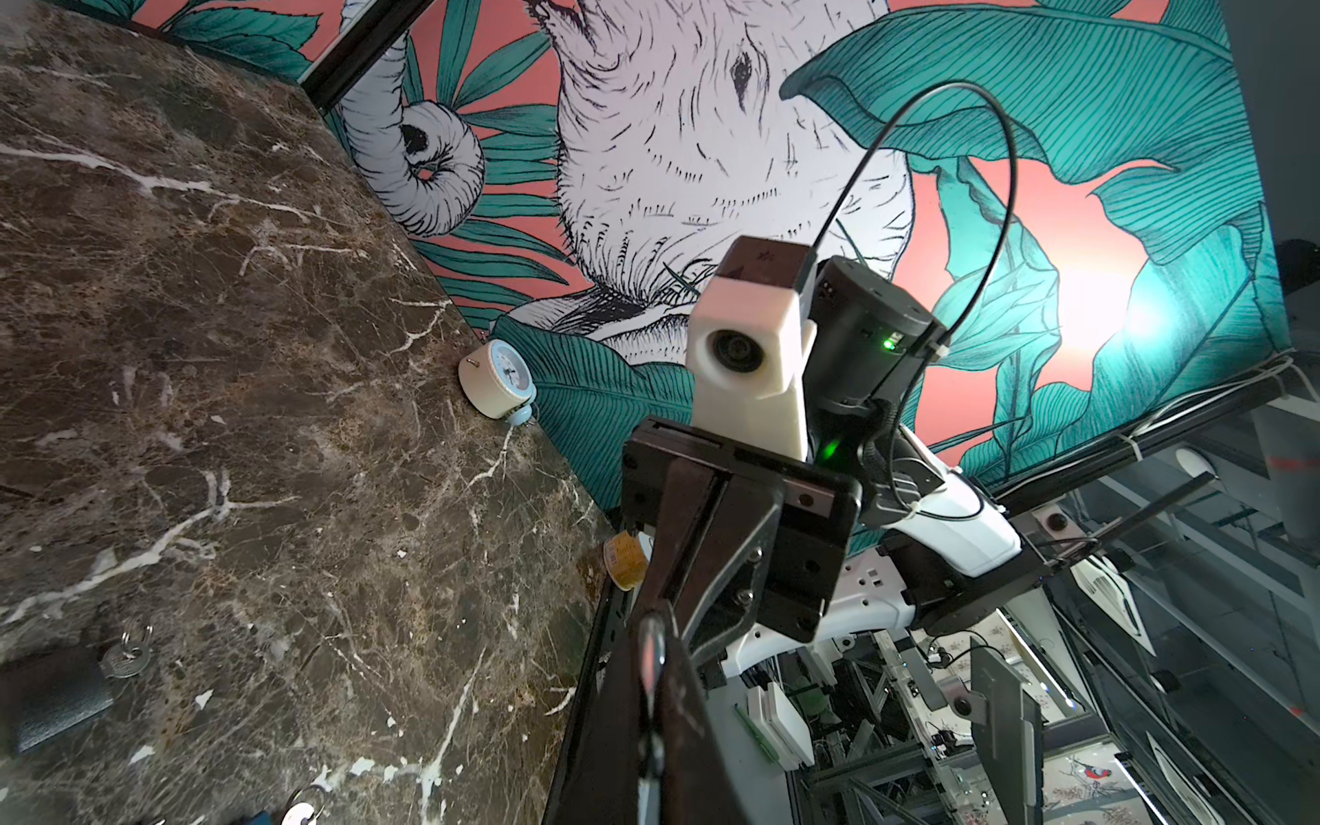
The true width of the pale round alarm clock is 8.2 centimeters.
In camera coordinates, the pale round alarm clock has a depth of 55.5 centimeters.
